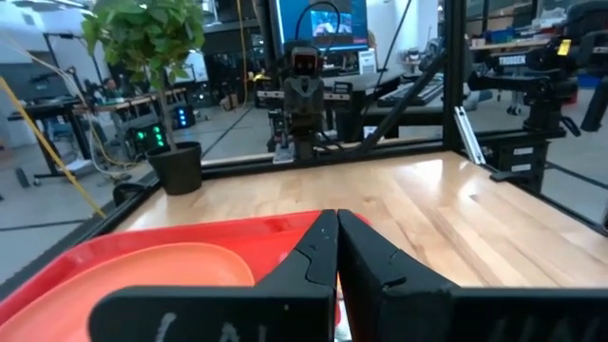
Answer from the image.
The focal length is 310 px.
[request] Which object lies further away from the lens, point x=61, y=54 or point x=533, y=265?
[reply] point x=61, y=54
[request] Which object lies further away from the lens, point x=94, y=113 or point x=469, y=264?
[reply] point x=94, y=113
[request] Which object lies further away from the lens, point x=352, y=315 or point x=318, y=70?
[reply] point x=318, y=70
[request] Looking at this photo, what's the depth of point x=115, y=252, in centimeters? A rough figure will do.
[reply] 48
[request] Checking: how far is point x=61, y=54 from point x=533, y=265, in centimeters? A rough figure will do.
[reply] 535
